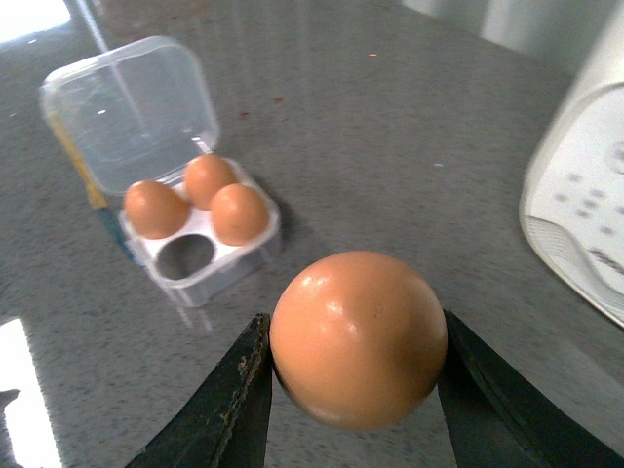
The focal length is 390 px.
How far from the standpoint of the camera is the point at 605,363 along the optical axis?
0.241 m

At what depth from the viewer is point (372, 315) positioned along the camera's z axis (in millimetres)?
80

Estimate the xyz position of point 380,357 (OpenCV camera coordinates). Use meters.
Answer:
(0.014, 0.024, 0.078)

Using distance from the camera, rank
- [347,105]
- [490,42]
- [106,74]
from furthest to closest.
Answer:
[490,42] > [347,105] > [106,74]

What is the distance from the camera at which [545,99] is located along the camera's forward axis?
429mm

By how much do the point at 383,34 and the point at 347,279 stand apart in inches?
22.74

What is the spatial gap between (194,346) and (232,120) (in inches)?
10.85

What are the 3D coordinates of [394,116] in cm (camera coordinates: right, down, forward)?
(9.1, -13.6, 43.1)

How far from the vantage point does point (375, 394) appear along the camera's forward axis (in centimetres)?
7.8

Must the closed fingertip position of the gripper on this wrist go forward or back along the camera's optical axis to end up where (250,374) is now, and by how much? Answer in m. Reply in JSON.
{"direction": "back", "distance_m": 0.026}

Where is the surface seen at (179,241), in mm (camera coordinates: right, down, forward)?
(-98, 2, 286)

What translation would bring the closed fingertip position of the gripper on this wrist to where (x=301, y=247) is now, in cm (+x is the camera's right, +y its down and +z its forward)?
(-1.7, -1.6, 21.9)

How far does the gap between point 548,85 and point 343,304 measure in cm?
49.2

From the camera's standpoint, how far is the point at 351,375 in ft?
0.258

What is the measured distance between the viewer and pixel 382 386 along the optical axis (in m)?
0.078

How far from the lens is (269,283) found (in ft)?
0.973

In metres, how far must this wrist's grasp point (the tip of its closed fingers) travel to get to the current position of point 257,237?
0.184

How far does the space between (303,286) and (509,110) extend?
42.6 centimetres

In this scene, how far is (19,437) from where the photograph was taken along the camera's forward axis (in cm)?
23.7

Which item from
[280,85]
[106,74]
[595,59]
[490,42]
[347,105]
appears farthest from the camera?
[490,42]

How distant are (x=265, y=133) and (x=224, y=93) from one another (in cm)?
11.3

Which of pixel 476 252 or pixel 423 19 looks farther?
pixel 423 19

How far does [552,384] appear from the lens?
23.5 cm

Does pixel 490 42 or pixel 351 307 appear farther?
pixel 490 42

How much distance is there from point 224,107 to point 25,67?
0.354 m

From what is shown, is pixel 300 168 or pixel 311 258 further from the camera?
pixel 300 168

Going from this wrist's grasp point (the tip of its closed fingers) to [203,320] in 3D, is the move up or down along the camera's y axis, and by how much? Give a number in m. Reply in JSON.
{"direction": "down", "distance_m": 0.036}
